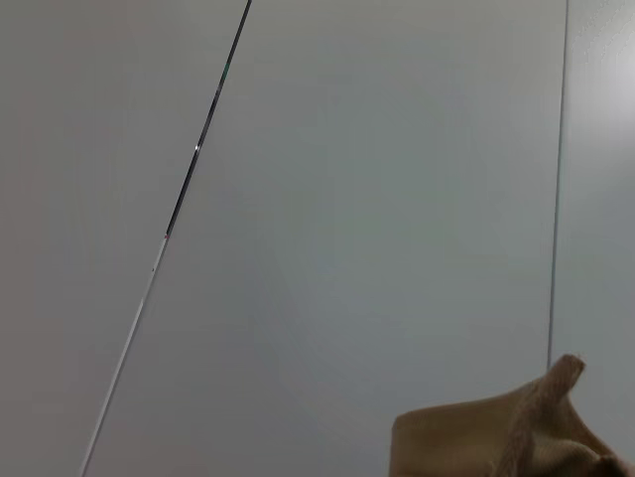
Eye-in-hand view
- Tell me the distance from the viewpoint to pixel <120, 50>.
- 54.5 cm
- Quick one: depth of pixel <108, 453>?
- 42.6 cm
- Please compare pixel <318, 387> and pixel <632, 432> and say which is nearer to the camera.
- pixel <318, 387>
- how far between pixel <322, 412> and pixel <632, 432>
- 34.5 cm
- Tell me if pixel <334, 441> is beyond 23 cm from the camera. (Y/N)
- Y
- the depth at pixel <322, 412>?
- 49.4 cm
